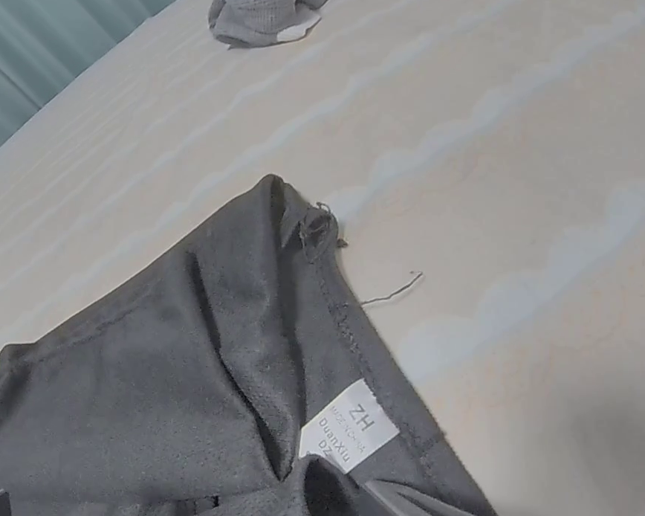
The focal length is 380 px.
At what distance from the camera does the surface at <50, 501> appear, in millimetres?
About 107 millimetres.
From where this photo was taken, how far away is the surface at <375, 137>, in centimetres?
About 18.9 centimetres.
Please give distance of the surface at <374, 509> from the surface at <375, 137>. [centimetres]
About 15.6 centimetres.
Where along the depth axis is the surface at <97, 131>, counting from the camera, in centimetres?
About 41.4 centimetres.
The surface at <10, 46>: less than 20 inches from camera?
No.
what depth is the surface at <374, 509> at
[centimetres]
About 8.4 centimetres.
